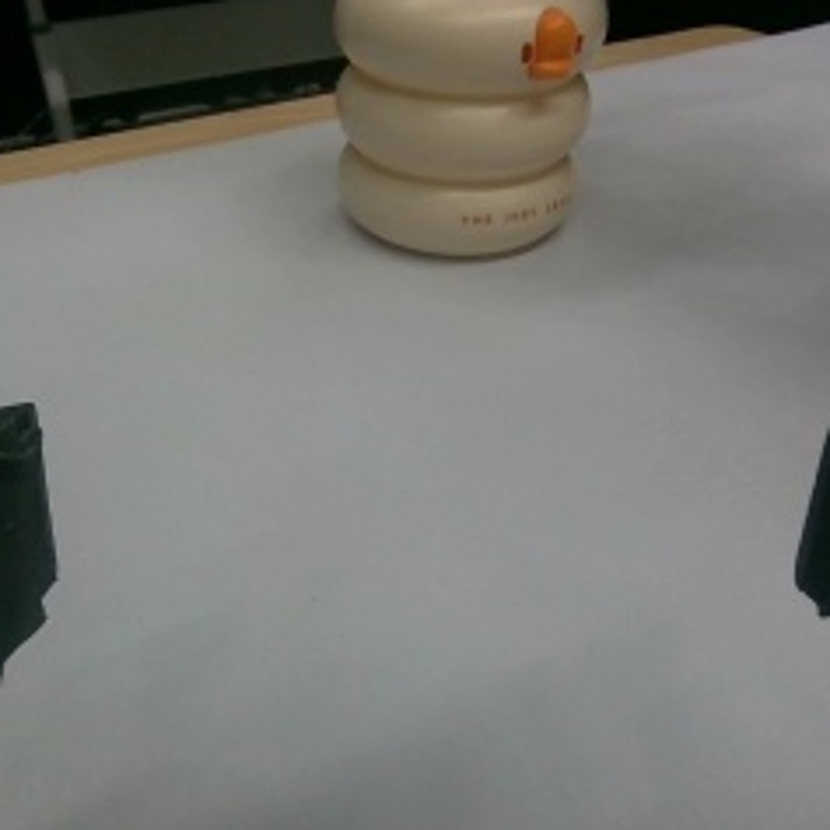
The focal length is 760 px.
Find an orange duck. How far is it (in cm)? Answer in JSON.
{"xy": [460, 138], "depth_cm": 27.7}
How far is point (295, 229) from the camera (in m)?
0.336
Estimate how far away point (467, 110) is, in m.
0.273
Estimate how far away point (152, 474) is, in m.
0.220
